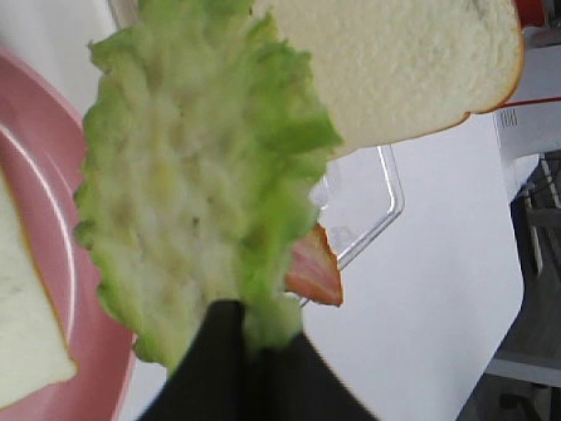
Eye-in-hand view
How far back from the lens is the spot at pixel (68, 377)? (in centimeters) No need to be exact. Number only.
24
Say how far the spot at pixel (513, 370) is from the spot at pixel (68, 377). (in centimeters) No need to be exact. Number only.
203
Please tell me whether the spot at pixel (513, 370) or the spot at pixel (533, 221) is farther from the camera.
spot at pixel (533, 221)
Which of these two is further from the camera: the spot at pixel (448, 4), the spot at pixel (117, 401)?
spot at pixel (448, 4)
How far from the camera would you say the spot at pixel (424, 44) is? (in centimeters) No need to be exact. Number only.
33
